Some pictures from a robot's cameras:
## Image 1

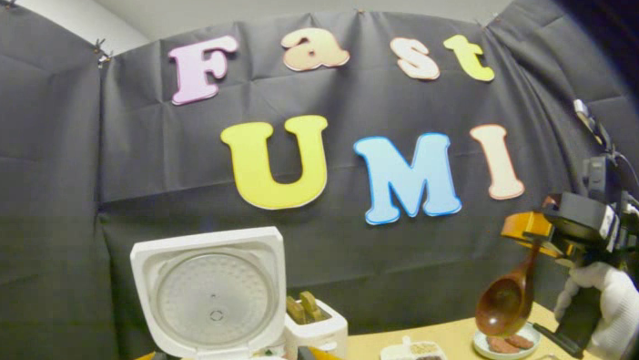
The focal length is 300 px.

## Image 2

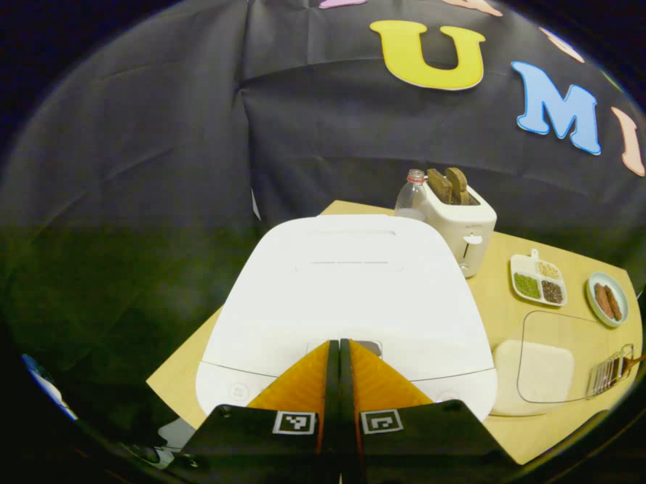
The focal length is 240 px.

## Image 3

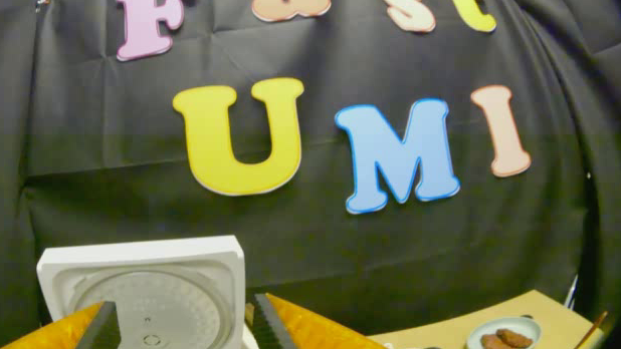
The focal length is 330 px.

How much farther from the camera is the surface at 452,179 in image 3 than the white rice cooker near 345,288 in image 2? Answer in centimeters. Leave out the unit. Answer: 72.1
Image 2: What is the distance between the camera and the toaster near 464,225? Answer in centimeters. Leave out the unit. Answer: 36.8
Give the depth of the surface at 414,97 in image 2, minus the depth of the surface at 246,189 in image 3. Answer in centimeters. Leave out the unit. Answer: -31.4
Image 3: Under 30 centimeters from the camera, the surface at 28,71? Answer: no
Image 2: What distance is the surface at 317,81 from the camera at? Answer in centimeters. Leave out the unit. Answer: 60.0
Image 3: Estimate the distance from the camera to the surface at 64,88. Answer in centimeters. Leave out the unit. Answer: 78.2
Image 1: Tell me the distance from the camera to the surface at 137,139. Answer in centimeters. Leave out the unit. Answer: 97.6
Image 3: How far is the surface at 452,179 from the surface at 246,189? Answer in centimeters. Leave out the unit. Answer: 63.3
